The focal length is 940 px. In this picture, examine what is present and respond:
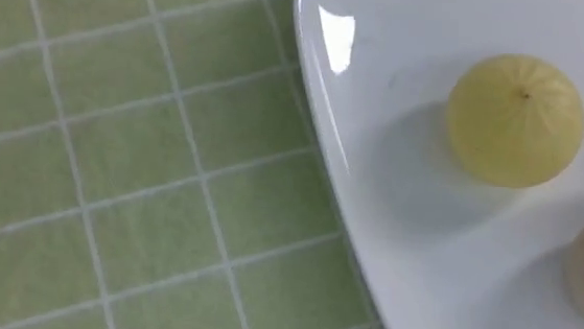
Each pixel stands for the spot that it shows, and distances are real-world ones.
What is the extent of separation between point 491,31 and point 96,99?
0.178m

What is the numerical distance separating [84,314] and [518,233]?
0.590 feet

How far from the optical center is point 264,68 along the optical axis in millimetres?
422

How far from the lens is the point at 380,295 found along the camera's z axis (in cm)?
37.4

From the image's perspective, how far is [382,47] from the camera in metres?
0.417

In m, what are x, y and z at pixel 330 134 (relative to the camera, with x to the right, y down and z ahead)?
(0.016, -0.013, 0.393)

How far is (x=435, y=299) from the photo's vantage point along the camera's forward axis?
377 mm

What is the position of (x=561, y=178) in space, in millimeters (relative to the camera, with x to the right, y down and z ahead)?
(116, 6, 402)

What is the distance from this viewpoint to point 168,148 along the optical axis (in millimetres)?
404

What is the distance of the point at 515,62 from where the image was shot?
14.82 inches

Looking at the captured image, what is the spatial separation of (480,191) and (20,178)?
7.58 inches

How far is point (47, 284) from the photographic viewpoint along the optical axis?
0.379m

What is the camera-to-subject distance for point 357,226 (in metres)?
0.385

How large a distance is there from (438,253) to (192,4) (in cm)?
15.9

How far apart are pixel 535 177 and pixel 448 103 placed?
0.045m

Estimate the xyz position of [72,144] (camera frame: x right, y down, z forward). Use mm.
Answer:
(-93, -8, 404)

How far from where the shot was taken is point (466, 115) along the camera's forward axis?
36.8 centimetres

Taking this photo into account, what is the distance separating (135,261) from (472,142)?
0.143 metres
